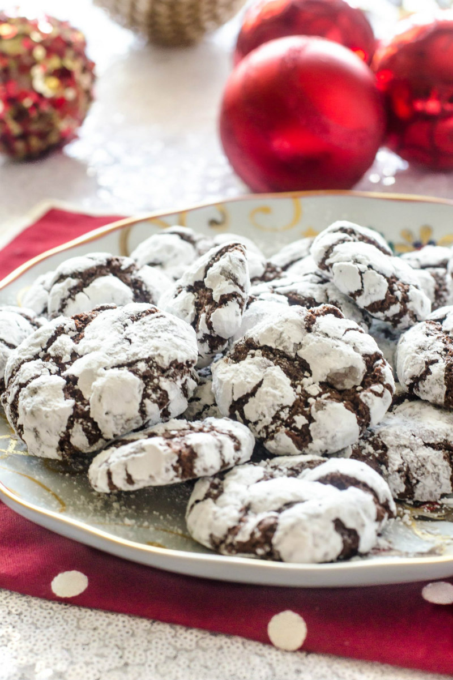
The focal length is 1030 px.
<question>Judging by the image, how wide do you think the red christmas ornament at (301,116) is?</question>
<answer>around 2.5 in</answer>
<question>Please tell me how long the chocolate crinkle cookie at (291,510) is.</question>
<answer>around 2.1 in</answer>
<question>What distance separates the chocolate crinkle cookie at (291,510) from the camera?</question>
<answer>around 10.5 in</answer>
